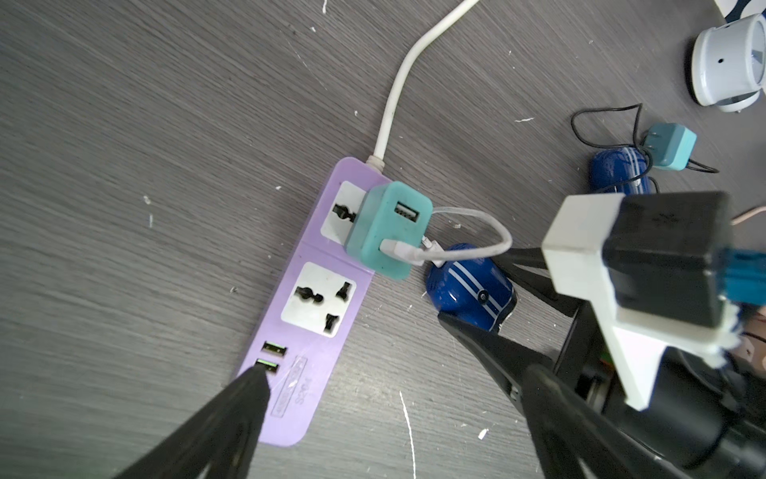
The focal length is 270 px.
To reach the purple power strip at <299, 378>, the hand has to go left.
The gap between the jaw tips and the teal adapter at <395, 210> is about 6.7 cm.
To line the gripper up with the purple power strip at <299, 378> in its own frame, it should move 5.1 cm left and 4.9 cm down.
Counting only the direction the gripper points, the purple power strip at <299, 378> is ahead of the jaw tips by 3.7 cm.
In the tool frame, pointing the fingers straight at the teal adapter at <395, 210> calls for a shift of 0.2 cm right and 3.9 cm up.
